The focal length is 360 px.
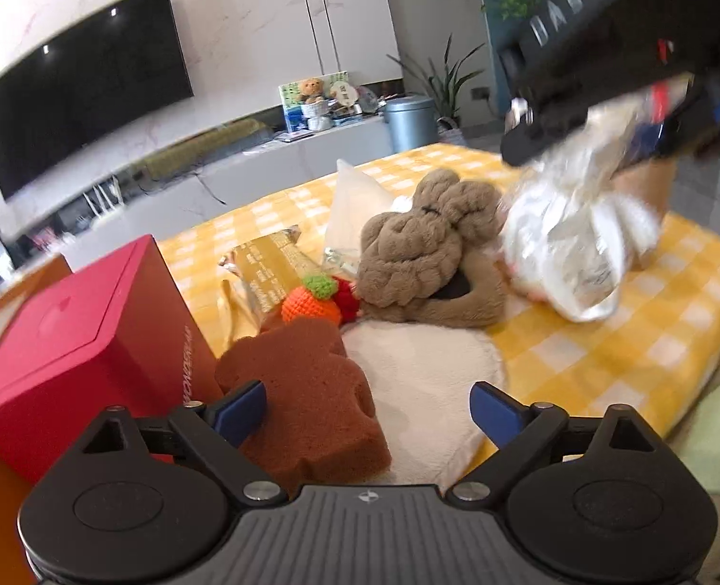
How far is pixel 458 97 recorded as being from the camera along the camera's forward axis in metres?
1.902

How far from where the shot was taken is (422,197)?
24.3 centimetres

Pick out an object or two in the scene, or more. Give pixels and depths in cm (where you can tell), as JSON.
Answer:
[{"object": "snack packet", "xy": [271, 265], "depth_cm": 25.9}, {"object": "crochet carrot", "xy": [311, 303], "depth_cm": 21.6}, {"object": "brown plush toy", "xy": [424, 260], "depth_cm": 21.1}, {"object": "red box", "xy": [80, 337], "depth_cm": 9.5}, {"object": "brown bear-shaped sponge", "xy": [304, 394]}]

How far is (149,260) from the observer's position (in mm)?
157

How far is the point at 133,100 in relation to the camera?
3.822ft

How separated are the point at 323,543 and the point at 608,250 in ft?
0.479

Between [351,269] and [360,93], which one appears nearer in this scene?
[351,269]

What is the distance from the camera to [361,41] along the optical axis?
1.527 meters

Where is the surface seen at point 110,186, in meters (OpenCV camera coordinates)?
(-1.182, -0.509, 1.339)

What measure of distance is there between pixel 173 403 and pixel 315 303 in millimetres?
110

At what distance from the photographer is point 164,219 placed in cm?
136.1

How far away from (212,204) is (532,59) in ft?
5.096

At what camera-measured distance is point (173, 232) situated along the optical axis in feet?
4.598

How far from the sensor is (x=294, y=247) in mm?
269

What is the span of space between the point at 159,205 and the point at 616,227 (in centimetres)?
157.9

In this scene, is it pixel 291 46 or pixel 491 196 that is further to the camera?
pixel 291 46

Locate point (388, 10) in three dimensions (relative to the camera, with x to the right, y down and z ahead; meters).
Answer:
(0.146, -1.522, 1.475)
